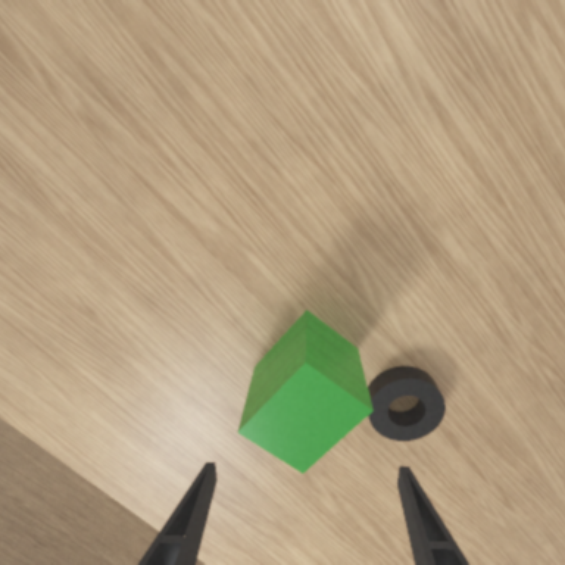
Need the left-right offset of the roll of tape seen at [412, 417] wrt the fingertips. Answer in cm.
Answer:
right by 9.1 cm
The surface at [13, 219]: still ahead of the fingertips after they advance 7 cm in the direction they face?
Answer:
yes
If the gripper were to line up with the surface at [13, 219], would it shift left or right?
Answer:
left
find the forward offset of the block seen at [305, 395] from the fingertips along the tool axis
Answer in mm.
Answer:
85 mm
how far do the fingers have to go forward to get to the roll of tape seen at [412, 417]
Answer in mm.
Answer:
151 mm
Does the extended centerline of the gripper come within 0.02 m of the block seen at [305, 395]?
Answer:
no
